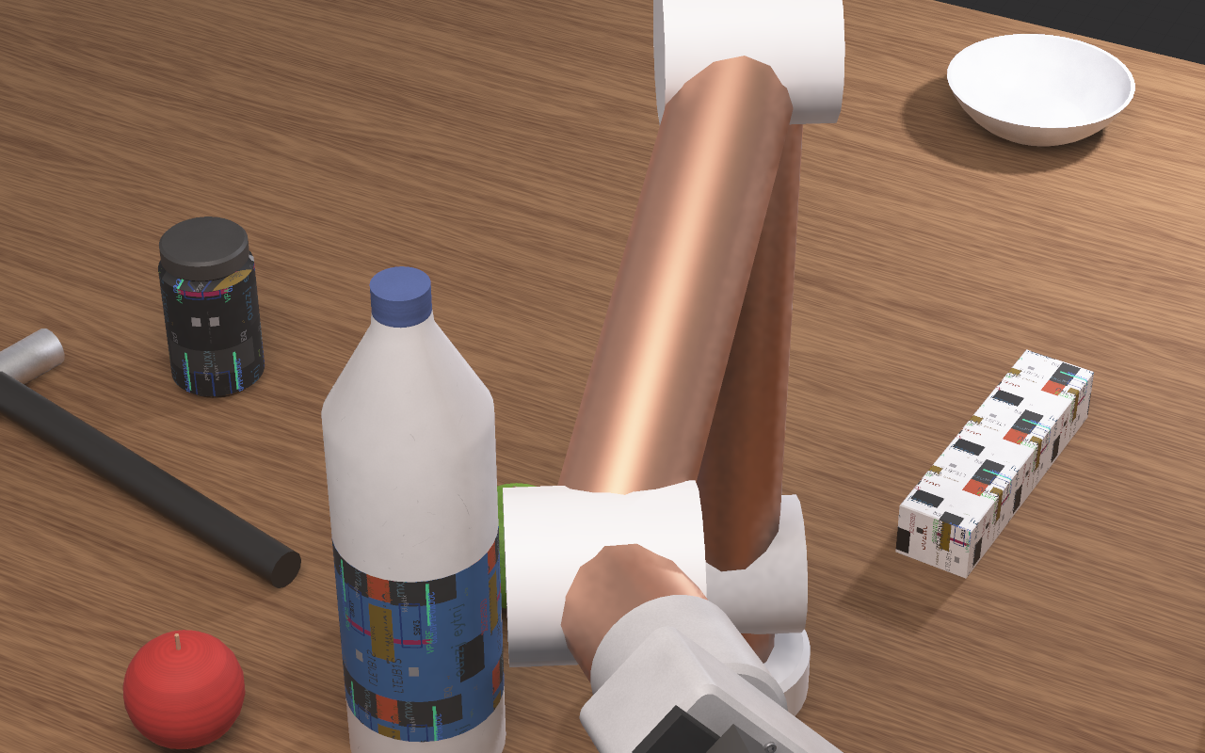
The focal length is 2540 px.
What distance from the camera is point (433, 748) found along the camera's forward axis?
4.515ft

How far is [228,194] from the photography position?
188.5 cm

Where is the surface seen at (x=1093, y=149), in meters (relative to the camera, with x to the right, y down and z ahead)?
(0.374, -0.173, 1.933)

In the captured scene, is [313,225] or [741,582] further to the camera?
[313,225]

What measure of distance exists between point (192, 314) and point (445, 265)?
23.3 cm

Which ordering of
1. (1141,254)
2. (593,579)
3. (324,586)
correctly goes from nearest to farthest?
(593,579) < (324,586) < (1141,254)

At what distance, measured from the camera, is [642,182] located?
189.7 cm

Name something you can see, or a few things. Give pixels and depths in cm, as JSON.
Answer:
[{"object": "bottle", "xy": [415, 534], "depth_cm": 128.4}, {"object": "box", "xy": [993, 463], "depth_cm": 156.6}]

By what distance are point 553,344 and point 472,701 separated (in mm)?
415

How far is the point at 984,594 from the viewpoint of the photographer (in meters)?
1.527

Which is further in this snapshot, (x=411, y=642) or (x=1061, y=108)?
(x=1061, y=108)

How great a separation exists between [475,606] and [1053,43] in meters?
0.873

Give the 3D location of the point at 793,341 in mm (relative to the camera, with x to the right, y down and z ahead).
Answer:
(130, -24, 1735)

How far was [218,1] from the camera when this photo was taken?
212.4 cm

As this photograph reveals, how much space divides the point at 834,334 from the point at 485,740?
472 mm

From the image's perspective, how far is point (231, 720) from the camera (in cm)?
140.8

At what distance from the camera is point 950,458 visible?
61.80 inches

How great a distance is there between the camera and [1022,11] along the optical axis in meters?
3.705
